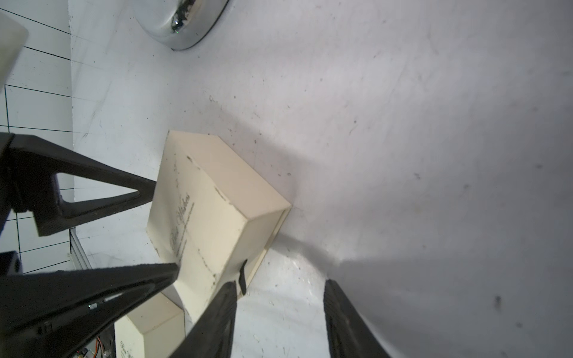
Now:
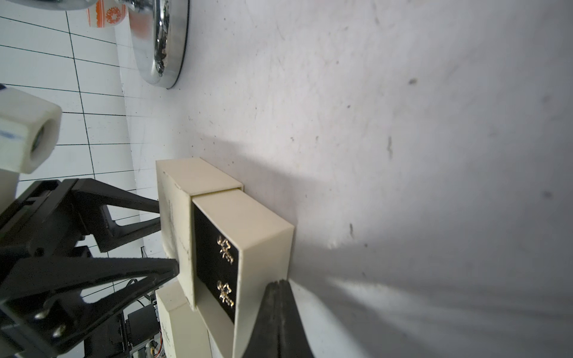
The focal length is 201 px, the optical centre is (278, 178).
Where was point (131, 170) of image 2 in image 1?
[68, 131]
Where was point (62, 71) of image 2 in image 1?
out of view
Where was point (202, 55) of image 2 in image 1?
[254, 26]
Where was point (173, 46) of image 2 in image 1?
out of view
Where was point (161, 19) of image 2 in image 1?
out of view
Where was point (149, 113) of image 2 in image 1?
[124, 70]
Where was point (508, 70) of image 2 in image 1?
out of view
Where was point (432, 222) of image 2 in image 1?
out of view
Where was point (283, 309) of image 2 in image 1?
on the gripper
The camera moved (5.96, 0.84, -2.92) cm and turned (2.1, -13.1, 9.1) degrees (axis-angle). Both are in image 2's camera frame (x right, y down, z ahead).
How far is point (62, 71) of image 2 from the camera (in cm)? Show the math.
In image 1: out of view, so can't triangulate
Depth ≈ 53.9 cm
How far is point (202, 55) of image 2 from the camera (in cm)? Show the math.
In image 1: (254, 26)
Lens distortion: small, but non-square pixels can throw off triangulation
Depth ≈ 15.5 cm
